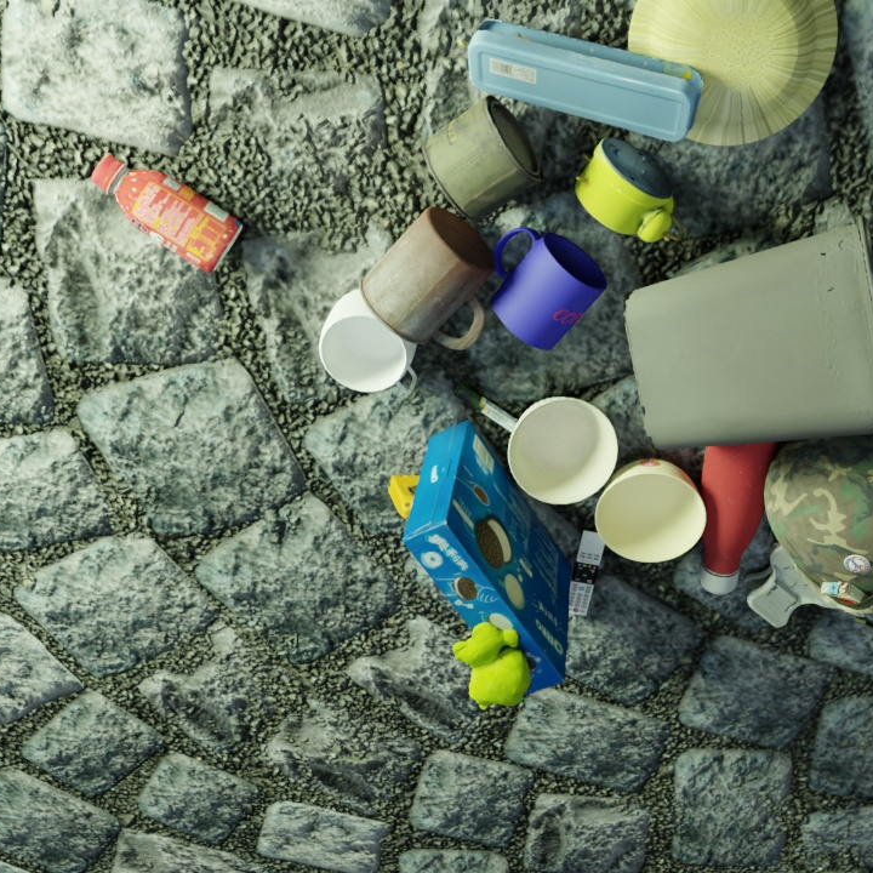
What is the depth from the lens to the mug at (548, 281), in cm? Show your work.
Edges: (495, 246), (579, 319)
True size across the line of sight ≈ 10.9 cm
Size in pixels = √((579 - 495)² + (319 - 246)²) = 111 px
Focal length ≈ 1110 px
Depth = focal length · true size / size in pixels = 1110 · 10.9 / 111 = 109.0 cm
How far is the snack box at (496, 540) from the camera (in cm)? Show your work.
Edges: (421, 464), (565, 658)
True size across the line of sight ≈ 25.9 cm
Size in pixels = √((565 - 421)² + (658 - 464)²) = 242 px
Depth = focal length · true size / size in pixels = 1110 · 25.9 / 242 = 118.8 cm
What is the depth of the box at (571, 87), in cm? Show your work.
Edges: (468, 49), (698, 106)
True size across the line of sight ≈ 21.2 cm
Size in pixels = √((698 - 468)² + (106 - 49)²) = 237 px
Depth = focal length · true size / size in pixels = 1110 · 21.2 / 237 = 99.3 cm
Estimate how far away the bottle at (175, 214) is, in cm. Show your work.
Edges: (98, 163), (228, 251)
True size across the line of sight ≈ 15.2 cm
Size in pixels = √((228 - 98)² + (251 - 163)²) = 157 px
Depth = focal length · true size / size in pixels = 1110 · 15.2 / 157 = 107.5 cm
